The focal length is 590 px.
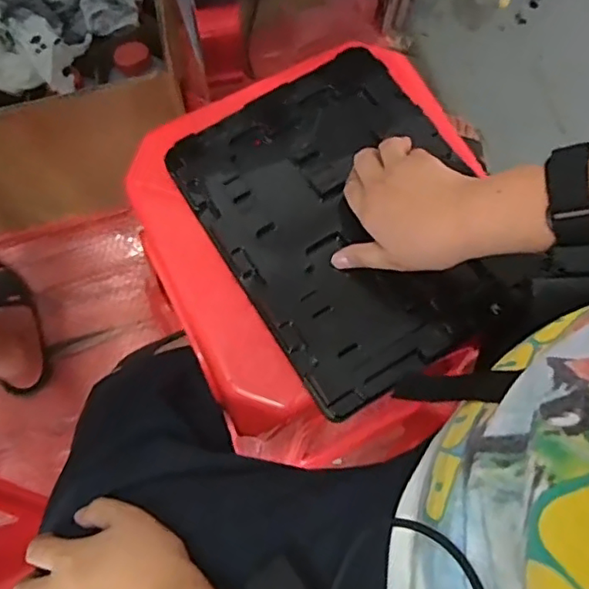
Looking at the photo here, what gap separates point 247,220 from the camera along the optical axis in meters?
0.51

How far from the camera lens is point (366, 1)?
113.7 cm

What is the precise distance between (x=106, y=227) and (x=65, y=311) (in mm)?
166

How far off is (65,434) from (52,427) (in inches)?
0.92

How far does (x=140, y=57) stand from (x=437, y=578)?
73.6cm

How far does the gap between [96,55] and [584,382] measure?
779 millimetres

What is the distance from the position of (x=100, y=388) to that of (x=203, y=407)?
0.601 feet

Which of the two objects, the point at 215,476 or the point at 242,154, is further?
the point at 242,154

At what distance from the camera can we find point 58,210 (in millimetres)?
954

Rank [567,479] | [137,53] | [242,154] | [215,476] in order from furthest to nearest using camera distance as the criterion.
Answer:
[137,53]
[242,154]
[215,476]
[567,479]

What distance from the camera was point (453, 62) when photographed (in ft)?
3.89

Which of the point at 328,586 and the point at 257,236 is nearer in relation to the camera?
the point at 328,586

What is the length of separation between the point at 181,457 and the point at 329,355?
147mm

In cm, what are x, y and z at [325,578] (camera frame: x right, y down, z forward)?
(1.8, 17.6, 37.8)

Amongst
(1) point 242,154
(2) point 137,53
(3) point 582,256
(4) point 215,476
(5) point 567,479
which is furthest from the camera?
(2) point 137,53

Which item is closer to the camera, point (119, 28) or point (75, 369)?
point (119, 28)

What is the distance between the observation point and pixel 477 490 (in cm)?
30.4

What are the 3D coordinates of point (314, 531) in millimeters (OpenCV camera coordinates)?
(12, 161, 412)

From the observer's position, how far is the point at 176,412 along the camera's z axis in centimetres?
53.8

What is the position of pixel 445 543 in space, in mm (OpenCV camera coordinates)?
(76, 127, 314)

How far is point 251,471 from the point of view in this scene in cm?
48.5

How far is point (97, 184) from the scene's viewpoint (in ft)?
2.96

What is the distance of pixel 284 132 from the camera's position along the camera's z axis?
54.5 centimetres
